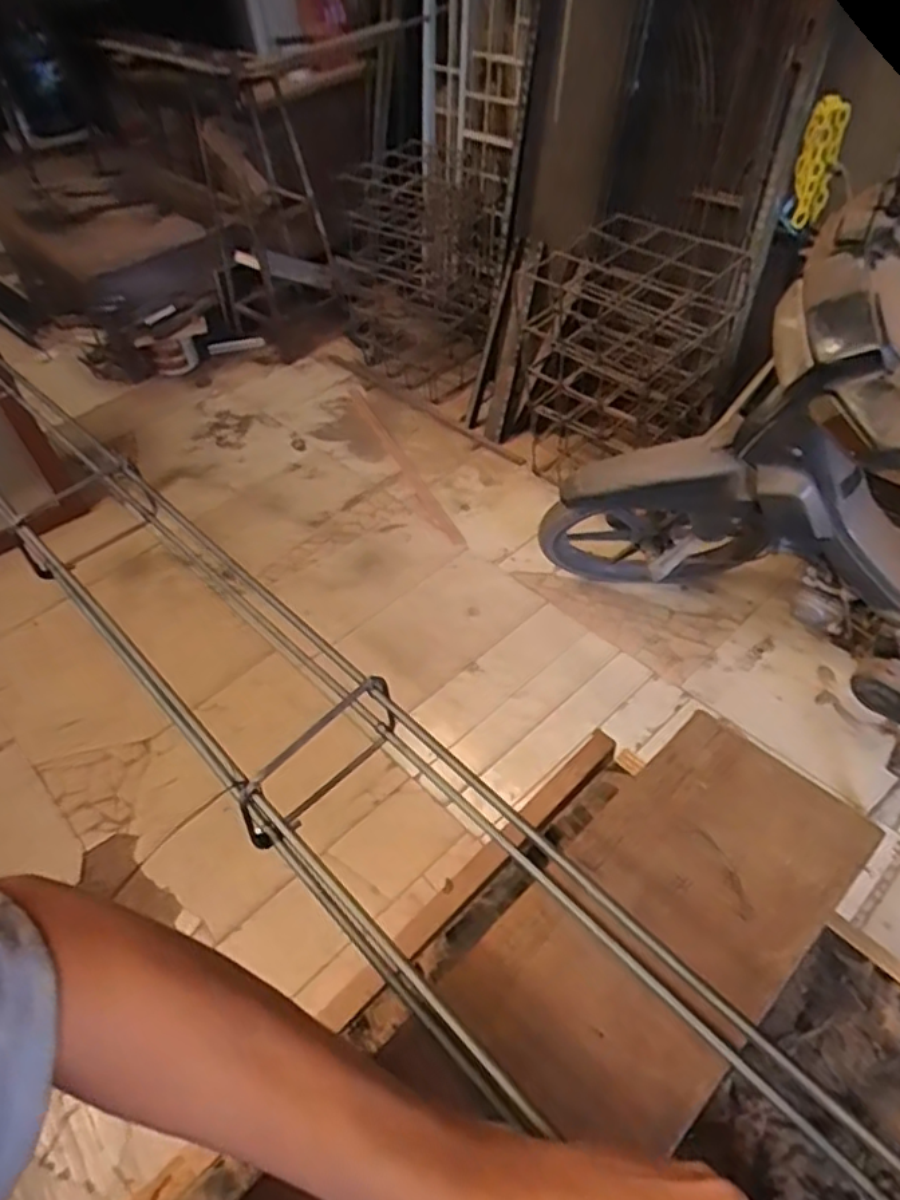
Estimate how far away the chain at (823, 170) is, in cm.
153.9
